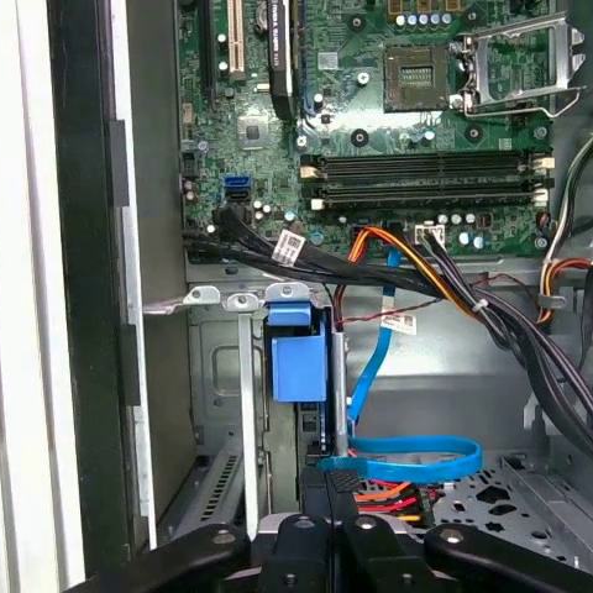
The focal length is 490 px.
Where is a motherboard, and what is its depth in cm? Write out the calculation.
Location: (326, 126)
Edges: (180, 128), (550, 128)
Size in the image = 550 - 180 = 370 px
Physical size: about 24.7 cm
Distance from the camera = focal length * physical size / size in the image = 490 * 24.7 / 370 = 32.7 cm
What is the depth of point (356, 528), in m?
0.12
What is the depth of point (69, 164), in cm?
17.8
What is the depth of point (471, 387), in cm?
35.4
